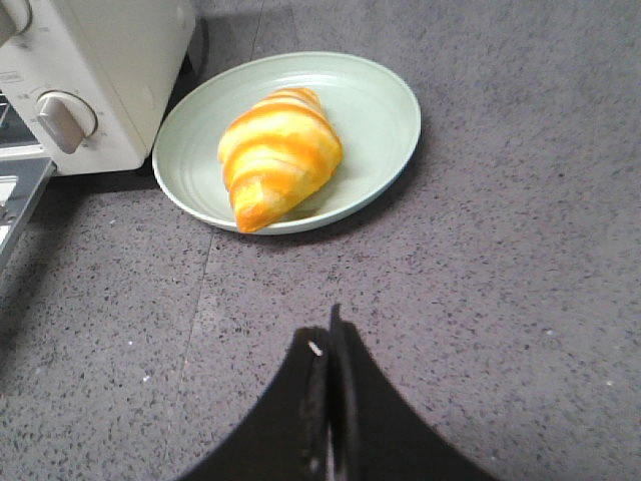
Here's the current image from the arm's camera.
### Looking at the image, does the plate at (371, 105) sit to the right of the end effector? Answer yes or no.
Yes.

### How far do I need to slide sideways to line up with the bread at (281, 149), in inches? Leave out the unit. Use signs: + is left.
1.0

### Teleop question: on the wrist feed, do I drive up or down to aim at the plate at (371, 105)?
up

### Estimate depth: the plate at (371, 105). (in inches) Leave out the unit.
15.3

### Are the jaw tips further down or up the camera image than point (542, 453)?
Up.

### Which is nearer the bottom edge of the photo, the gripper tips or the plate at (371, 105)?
The gripper tips.

